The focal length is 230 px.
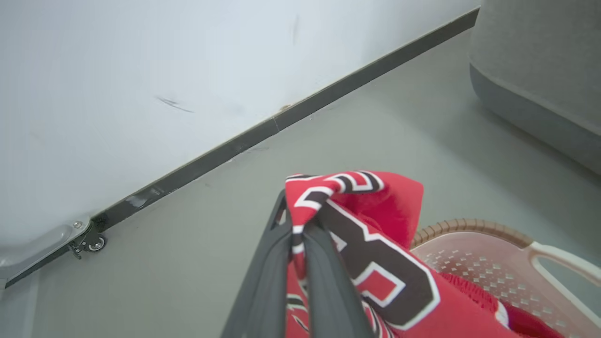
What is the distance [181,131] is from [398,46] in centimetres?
56.1

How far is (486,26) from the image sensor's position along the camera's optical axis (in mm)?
323

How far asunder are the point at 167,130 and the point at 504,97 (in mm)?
605

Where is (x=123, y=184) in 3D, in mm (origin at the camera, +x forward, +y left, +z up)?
(480, 383, -13)

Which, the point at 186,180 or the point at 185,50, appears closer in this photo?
the point at 185,50

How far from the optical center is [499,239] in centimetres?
19.6

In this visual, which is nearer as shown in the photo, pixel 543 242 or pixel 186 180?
pixel 543 242

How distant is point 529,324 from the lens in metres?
0.205

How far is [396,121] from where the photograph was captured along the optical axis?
0.507 m

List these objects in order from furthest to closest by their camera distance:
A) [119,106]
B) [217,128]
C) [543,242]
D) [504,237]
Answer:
1. [217,128]
2. [119,106]
3. [543,242]
4. [504,237]

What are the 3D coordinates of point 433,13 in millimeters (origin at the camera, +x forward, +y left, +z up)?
(549, -331, 412)

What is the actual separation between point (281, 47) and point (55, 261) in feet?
2.311

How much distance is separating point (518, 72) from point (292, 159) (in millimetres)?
403

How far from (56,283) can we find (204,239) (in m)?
0.363

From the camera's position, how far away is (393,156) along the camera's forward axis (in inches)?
18.07

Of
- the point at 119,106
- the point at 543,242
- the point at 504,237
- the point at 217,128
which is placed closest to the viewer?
the point at 504,237

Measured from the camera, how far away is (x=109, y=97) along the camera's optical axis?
1.212 ft

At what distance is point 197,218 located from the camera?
1.585ft

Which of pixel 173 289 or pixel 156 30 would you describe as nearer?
pixel 156 30

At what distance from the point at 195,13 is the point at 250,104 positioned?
187 millimetres

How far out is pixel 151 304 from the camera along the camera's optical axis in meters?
0.396

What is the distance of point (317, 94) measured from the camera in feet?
1.826

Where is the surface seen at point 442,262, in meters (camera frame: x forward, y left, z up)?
(0.250, -0.158, -0.095)
